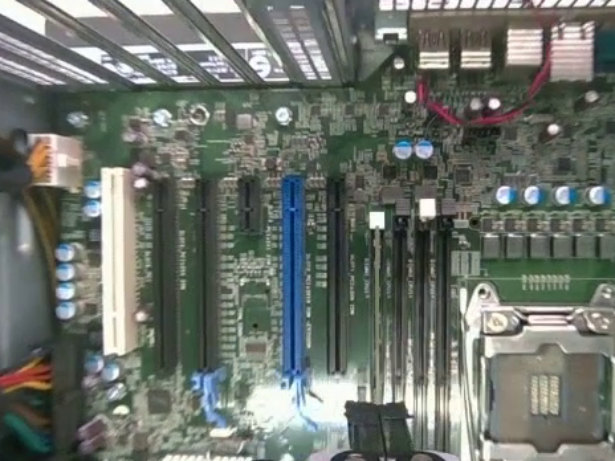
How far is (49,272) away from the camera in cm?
26.3

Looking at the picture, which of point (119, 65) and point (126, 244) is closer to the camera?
point (119, 65)

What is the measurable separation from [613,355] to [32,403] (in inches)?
10.11

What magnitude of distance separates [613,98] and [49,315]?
28.5 cm

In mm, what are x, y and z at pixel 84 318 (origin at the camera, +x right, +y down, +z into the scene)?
(-108, 43, 262)

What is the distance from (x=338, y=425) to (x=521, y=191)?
0.139 metres

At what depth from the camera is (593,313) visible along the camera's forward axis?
0.225m

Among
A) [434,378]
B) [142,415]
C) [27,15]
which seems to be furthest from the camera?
[142,415]

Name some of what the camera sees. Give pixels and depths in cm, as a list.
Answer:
- CPU socket (553, 384): 23.0 cm

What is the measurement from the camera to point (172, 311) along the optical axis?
255 mm

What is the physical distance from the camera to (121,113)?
0.847 ft

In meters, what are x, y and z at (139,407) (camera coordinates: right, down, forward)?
(-0.081, 0.086, 0.262)

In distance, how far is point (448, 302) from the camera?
0.238 meters

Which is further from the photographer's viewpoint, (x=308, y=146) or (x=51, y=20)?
(x=308, y=146)

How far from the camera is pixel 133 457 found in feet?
0.862

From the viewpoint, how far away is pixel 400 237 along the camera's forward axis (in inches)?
9.40

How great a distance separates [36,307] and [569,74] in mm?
258

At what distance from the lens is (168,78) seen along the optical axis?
23.8 centimetres
